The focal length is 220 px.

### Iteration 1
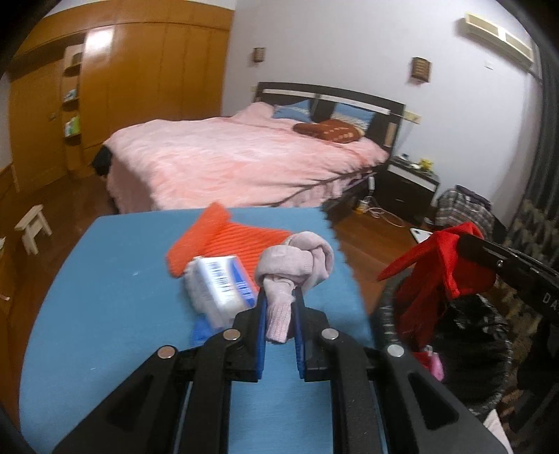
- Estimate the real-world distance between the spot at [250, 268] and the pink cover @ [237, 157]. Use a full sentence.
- distance from the spot at [250, 268] to the pink cover @ [237, 157] is roughly 60.9 cm
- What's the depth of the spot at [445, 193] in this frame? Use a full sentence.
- By my estimate, the spot at [445, 193] is 147.3 cm from the camera.
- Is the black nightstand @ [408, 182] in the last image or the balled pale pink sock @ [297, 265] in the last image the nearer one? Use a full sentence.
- For the black nightstand @ [408, 182] in the last image versus the balled pale pink sock @ [297, 265] in the last image, closer to the camera is the balled pale pink sock.
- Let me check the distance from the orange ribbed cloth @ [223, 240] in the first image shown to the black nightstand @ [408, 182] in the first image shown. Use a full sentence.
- The estimated distance from the black nightstand @ [408, 182] in the first image shown to the orange ribbed cloth @ [223, 240] in the first image shown is 176.1 cm.

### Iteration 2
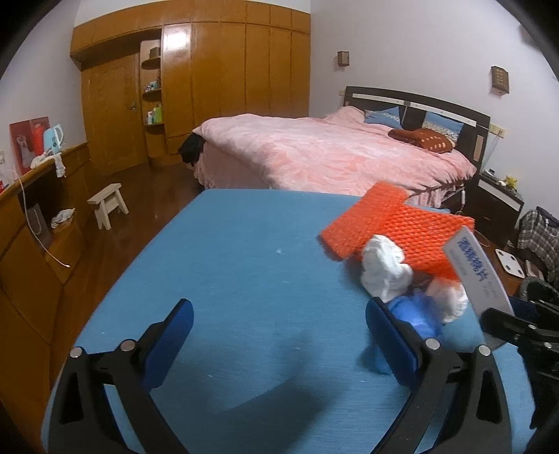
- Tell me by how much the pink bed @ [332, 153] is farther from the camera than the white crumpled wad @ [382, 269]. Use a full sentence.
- Relative to the white crumpled wad @ [382, 269], the pink bed @ [332, 153] is further back by 42.8 cm.
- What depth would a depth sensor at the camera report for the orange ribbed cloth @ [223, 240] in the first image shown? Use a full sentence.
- The camera sees the orange ribbed cloth @ [223, 240] in the first image shown at a depth of 31.0 cm.

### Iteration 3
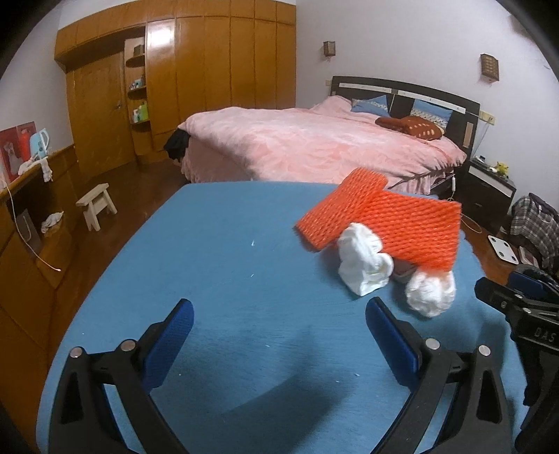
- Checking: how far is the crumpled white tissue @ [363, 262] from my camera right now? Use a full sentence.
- In camera coordinates, the crumpled white tissue @ [363, 262] has a depth of 18.8 cm.
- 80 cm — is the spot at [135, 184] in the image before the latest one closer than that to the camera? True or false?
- False.
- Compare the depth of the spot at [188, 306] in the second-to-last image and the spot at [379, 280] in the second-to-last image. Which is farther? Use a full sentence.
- As for the spot at [188, 306] in the second-to-last image and the spot at [379, 280] in the second-to-last image, the farther away is the spot at [379, 280] in the second-to-last image.
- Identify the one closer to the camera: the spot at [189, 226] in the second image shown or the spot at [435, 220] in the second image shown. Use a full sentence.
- Of the spot at [189, 226] in the second image shown and the spot at [435, 220] in the second image shown, the one in front from the camera's view is the spot at [435, 220] in the second image shown.
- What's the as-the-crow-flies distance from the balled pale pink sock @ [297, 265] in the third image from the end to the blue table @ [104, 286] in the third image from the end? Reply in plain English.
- Straight-line distance, the balled pale pink sock @ [297, 265] in the third image from the end to the blue table @ [104, 286] in the third image from the end: 34.0 cm.
